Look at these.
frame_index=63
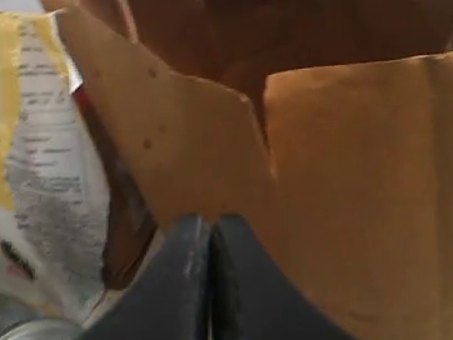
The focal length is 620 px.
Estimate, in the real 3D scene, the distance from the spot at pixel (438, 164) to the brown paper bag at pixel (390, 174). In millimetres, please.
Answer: 20
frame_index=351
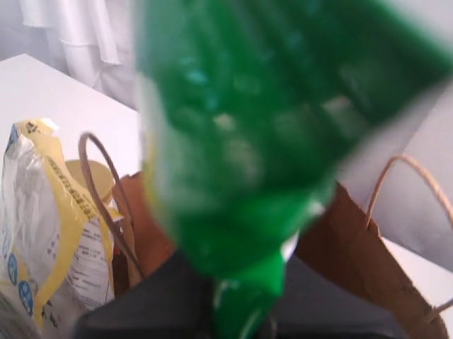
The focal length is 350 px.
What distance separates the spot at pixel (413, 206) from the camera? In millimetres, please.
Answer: 626
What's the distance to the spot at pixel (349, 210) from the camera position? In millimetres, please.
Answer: 290
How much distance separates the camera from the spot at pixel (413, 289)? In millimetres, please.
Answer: 241
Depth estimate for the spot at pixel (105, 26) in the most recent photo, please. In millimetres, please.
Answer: 909
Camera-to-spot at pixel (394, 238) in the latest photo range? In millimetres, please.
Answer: 657
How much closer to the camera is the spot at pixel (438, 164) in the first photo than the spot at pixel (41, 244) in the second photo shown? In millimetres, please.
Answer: 48
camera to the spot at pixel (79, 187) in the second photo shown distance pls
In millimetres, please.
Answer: 296
